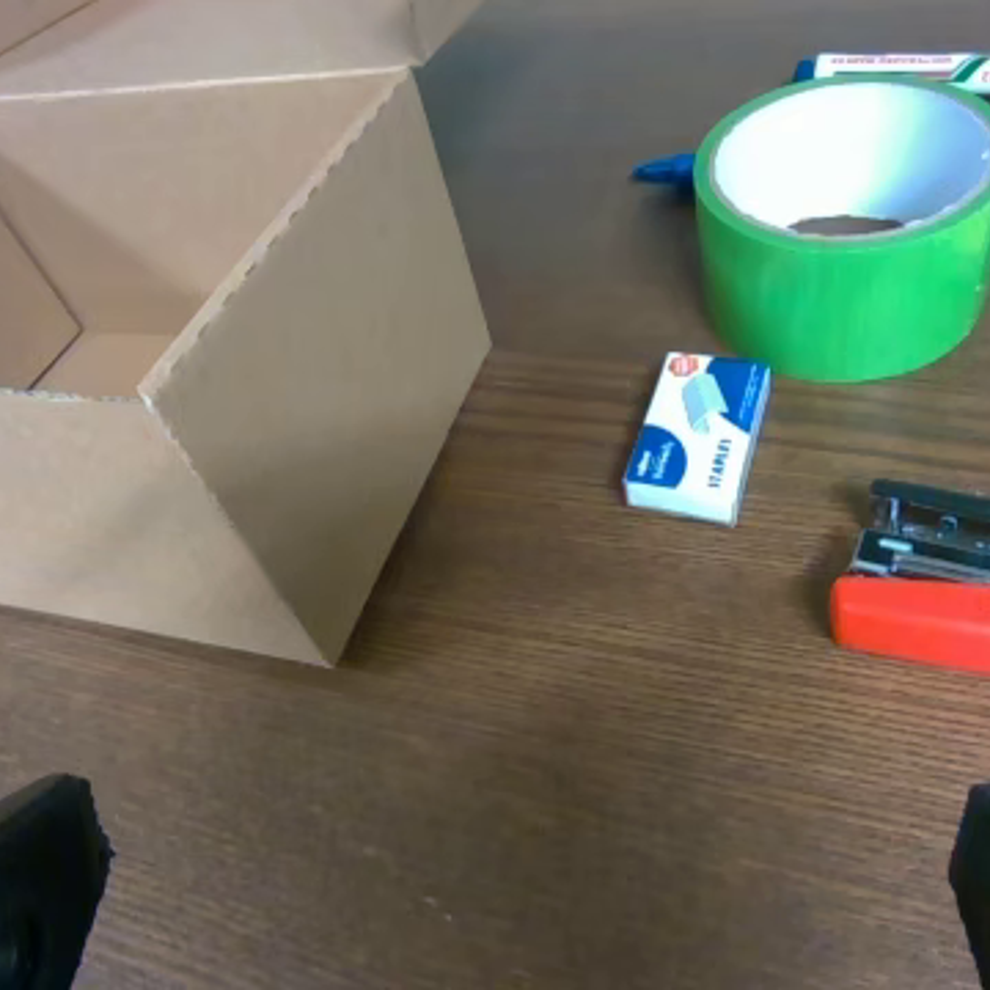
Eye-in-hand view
1. In which direction, right or left, would the tape roll travel across the frame if it were brought toward the middle?
left
2. If this photo were rotated a quarter turn anticlockwise, which part would the tape roll end up in, top or bottom?
top
